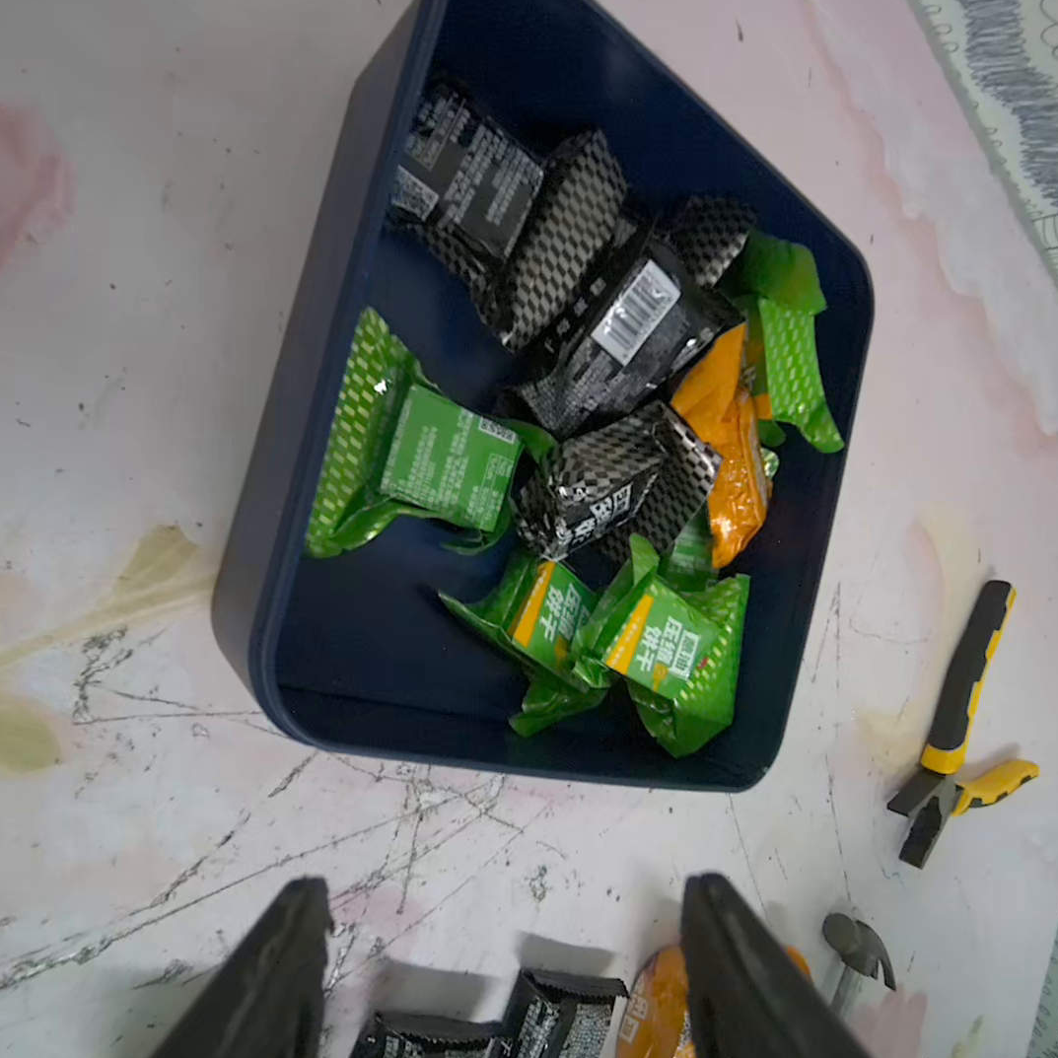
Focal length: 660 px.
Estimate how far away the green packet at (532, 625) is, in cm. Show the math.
Actual span ≈ 5.3 cm
Edge pixels: (503, 572), (581, 712)
Apparent span = √((581 − 503)² + (712 − 572)²) = 160 px
Distance from the camera = focal length × actual span / apparent span = 660 × 5.3 / 160 = 21.9 cm
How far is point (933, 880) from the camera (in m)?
0.43
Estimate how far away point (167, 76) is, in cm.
17.1
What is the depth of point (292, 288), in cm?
19.1
